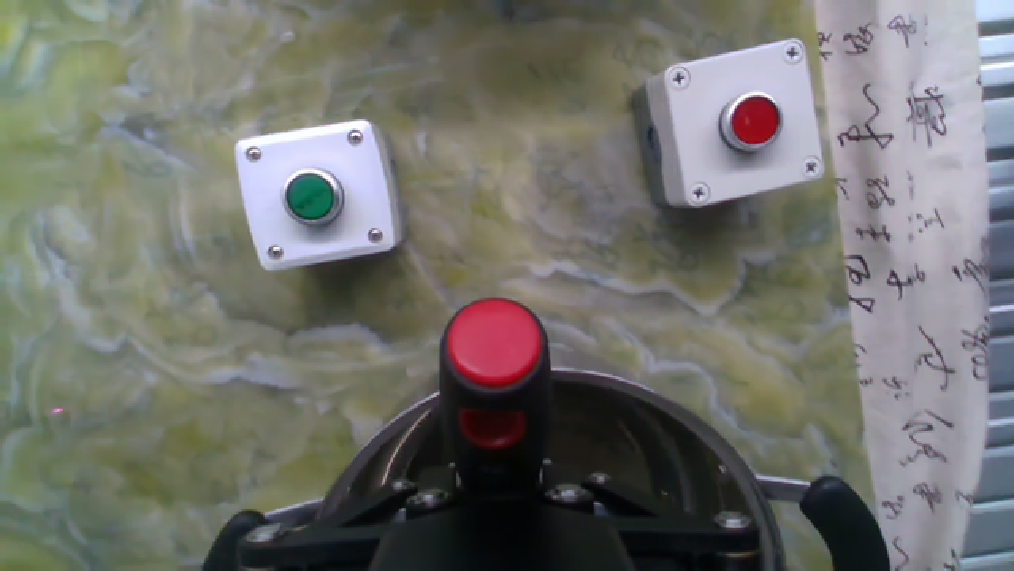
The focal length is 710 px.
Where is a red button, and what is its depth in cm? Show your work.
Position in the image: (751, 119)
Edges: (739, 101), (764, 143)
Size in the image = sqrt((764 - 739)^2 + (143 - 101)^2) = 49 px
Real size ≈ 2.5 cm
Depth = focal length * real size / size in the image = 710 * 2.5 / 49 = 36.2 cm
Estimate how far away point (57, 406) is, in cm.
45.0
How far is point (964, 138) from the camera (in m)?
0.46
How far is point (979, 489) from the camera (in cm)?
49.7
